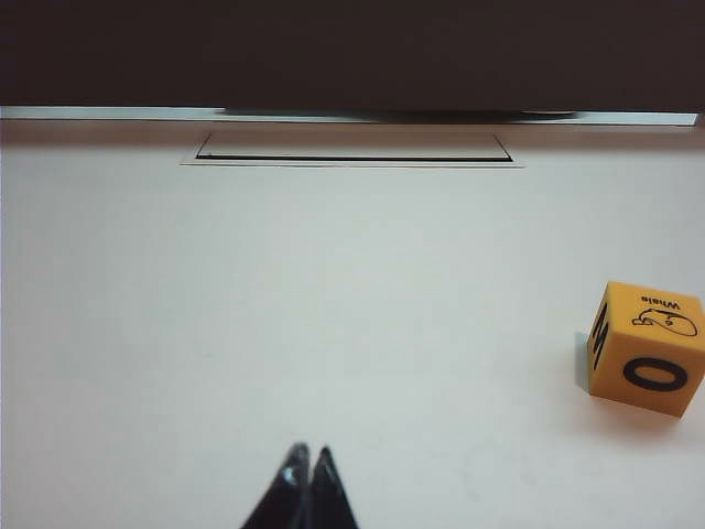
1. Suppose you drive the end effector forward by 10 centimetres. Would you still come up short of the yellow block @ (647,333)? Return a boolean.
True
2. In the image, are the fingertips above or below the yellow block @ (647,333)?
Below
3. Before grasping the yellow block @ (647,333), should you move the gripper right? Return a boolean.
True
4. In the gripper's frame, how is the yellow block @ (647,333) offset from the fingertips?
16.0 centimetres right, 8.2 centimetres down and 15.4 centimetres forward
